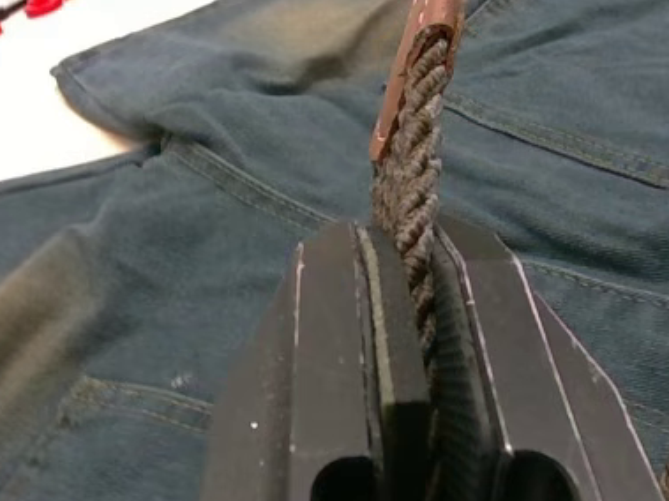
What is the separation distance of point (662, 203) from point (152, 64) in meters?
0.284

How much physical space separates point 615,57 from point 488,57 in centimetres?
5.6

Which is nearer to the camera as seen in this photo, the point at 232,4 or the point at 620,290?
the point at 620,290

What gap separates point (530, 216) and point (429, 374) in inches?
6.69

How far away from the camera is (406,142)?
86 mm

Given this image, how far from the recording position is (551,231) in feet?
0.737

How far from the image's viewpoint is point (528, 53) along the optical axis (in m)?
0.306

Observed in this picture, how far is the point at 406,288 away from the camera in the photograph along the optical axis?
0.243 feet

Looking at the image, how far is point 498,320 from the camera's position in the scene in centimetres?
6.8

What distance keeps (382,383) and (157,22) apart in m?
0.458

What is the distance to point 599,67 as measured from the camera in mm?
283

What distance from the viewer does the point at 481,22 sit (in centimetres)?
33.5

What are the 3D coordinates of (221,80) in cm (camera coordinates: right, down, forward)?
(-5.7, -8.5, 34.7)

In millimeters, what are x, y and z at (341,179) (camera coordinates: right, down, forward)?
(3, -28, 268)

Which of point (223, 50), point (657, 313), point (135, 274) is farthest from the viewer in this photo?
point (223, 50)

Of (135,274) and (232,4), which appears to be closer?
(135,274)

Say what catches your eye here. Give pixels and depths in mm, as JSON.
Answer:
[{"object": "braided belt", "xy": [412, 166], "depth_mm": 84}]

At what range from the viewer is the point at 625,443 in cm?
6.0
